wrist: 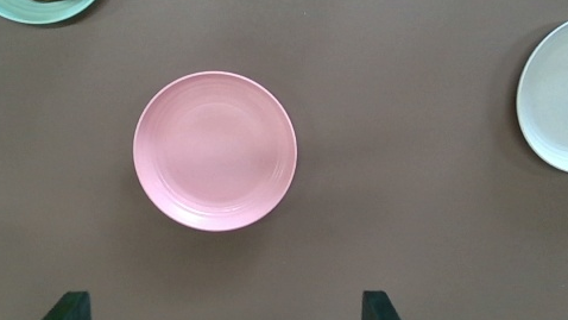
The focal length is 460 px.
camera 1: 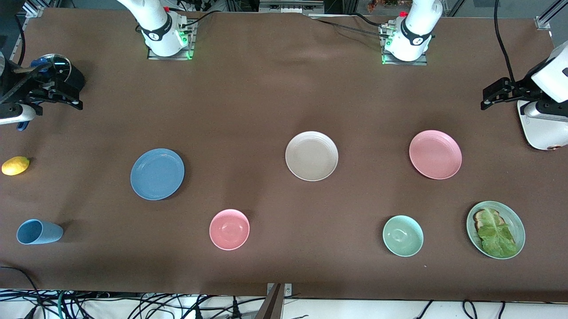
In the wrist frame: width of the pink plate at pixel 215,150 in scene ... 20.0 cm
